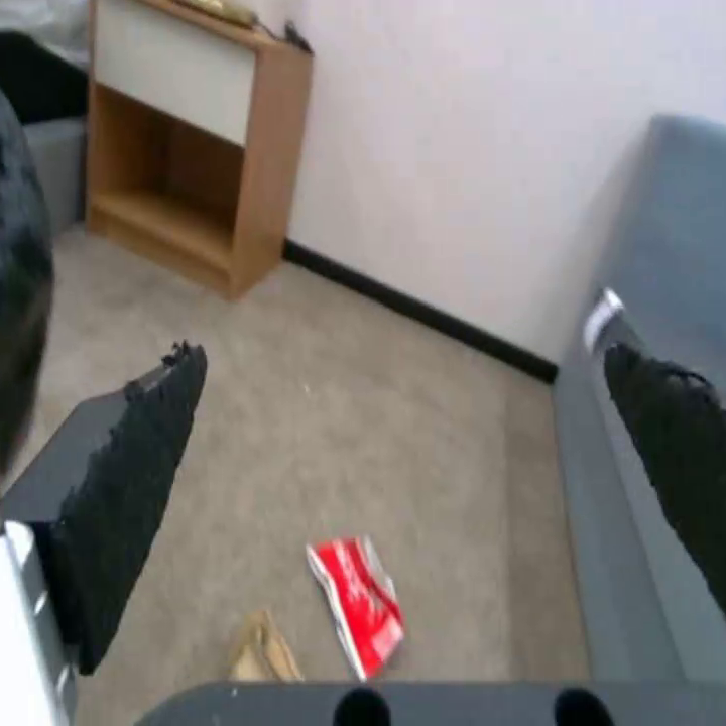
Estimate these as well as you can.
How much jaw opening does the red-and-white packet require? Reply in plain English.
The real width of the red-and-white packet is roughly 0.088 metres.
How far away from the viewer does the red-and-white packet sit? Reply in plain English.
From the viewpoint of this photo, the red-and-white packet is 0.645 metres away.
